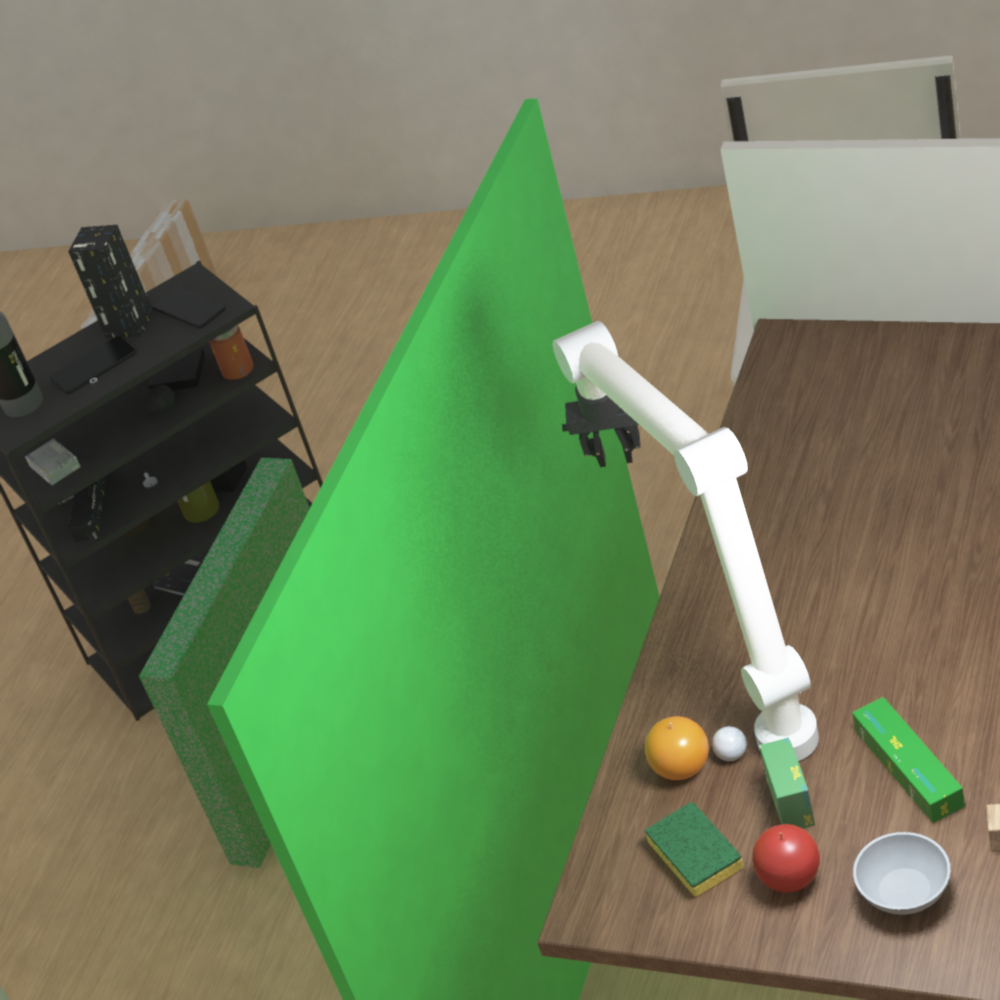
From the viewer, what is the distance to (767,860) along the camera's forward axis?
2.516 metres

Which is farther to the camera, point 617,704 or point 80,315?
point 80,315

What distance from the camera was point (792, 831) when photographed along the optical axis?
253.0 cm

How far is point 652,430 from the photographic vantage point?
2.571 meters

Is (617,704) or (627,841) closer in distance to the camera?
(627,841)

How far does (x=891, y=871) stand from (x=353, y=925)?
0.694 meters

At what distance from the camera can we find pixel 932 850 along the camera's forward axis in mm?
2518

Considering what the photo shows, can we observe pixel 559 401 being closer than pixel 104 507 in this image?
Yes

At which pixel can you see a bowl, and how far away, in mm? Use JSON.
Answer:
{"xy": [902, 872], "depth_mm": 2533}

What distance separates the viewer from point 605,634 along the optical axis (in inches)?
143.49

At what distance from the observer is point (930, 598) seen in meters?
2.851

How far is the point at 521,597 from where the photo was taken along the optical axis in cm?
327.1

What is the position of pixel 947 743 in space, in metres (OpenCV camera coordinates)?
(0.549, 0.299, 2.666)

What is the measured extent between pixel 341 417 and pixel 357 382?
0.123 meters

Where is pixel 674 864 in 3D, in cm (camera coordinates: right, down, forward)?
(20.8, 43.5, 259.1)

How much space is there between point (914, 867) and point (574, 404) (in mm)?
748

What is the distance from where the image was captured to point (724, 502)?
98.46 inches

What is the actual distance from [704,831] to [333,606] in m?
0.528
